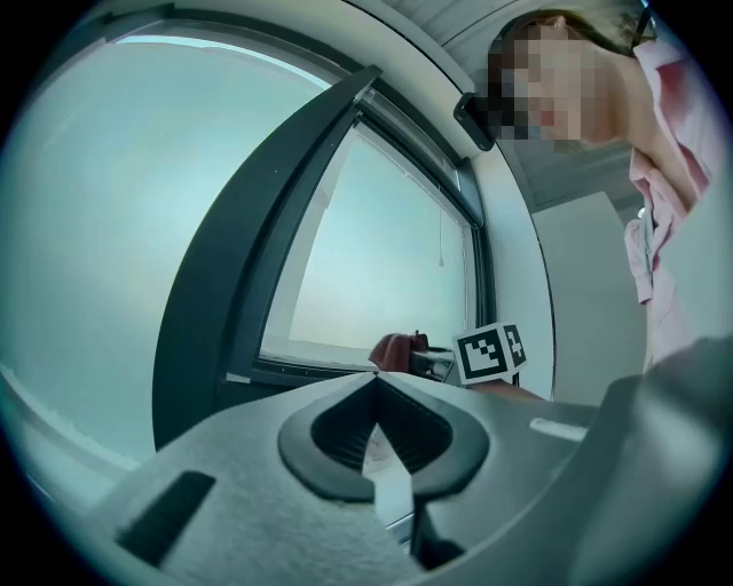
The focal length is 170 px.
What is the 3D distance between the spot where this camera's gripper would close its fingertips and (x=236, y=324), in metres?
0.196

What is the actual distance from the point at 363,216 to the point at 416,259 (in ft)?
0.749

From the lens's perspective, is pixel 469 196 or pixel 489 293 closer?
pixel 489 293

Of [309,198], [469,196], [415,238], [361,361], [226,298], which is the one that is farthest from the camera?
[469,196]

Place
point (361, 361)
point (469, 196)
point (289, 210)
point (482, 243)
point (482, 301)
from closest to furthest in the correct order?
point (289, 210), point (361, 361), point (482, 301), point (482, 243), point (469, 196)

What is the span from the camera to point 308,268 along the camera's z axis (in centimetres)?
34.9

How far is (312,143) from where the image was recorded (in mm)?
261

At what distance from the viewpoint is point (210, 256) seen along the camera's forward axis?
159 millimetres

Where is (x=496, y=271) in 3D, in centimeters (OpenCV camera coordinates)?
(63.5, -9.6, 75.5)

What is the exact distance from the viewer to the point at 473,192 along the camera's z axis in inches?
37.15

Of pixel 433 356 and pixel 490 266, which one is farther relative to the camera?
pixel 490 266

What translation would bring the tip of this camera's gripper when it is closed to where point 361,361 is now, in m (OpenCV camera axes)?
(-0.028, 0.112, 0.280)

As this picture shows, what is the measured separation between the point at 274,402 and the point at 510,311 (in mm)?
904

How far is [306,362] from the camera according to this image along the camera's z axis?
313mm

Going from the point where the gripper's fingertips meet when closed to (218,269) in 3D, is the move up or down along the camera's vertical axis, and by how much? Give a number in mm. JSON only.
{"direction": "up", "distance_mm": 79}

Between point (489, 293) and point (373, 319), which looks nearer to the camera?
point (373, 319)

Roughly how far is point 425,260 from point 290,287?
465mm

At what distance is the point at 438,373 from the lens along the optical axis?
23.1 centimetres

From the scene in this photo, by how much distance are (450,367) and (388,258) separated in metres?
0.349

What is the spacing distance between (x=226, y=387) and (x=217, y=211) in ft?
0.760

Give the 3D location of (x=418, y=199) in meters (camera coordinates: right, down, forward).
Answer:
(0.199, -0.373, 0.644)

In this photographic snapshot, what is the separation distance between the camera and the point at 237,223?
18.2cm

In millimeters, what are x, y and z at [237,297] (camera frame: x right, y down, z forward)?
(-164, 8, 184)

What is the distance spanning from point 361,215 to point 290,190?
231 mm

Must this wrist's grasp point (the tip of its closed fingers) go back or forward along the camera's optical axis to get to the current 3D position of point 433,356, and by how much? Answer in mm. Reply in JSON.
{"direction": "forward", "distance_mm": 136}

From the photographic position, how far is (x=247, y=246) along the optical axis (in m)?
0.188

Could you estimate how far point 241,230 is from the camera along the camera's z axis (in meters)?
0.184
